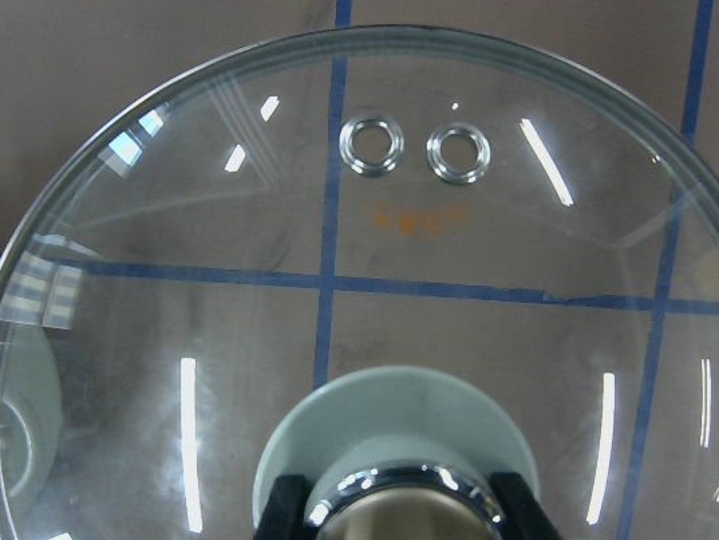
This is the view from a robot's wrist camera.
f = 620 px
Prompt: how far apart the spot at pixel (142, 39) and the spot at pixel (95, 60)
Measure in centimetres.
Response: 3.5

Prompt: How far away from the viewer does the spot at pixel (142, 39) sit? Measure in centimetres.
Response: 40.8

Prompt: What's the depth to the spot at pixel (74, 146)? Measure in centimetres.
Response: 41.9

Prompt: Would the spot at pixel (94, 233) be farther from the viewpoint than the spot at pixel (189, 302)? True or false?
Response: false

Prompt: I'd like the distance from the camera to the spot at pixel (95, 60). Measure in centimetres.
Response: 41.0

